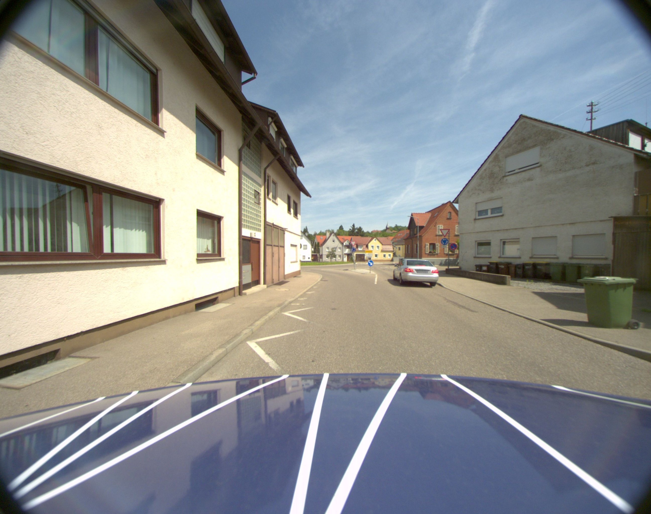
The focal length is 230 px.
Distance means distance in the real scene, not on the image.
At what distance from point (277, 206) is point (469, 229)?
51.4 feet

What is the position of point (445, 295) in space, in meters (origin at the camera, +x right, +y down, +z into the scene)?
(5.62, 1.72, 10.84)

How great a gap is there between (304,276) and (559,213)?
17004mm

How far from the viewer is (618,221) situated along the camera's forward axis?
37.3 feet

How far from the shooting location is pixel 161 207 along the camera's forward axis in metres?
4.92

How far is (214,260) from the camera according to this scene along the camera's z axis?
7.06 m

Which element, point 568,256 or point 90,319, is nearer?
point 90,319

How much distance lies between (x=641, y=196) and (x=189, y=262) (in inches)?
758

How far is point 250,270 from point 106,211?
542 cm

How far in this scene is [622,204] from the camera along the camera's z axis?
11.2 meters

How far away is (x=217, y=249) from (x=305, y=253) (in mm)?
56919

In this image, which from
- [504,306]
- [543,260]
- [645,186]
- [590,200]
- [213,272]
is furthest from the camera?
[543,260]

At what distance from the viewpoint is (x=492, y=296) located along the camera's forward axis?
1034 cm

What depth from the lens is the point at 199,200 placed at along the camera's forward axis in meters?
6.14

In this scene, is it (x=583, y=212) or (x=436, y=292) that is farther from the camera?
(x=583, y=212)

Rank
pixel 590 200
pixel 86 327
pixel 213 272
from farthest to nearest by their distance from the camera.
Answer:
pixel 590 200
pixel 213 272
pixel 86 327

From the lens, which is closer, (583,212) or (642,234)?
(642,234)

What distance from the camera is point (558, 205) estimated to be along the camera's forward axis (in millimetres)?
13469

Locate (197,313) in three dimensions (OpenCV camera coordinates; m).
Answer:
(-3.48, 1.46, 6.16)

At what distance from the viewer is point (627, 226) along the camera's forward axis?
10.2 meters

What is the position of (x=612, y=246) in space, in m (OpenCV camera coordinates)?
(13.34, -0.63, 10.68)

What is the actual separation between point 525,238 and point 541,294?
21.5ft

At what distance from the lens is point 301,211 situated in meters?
18.8
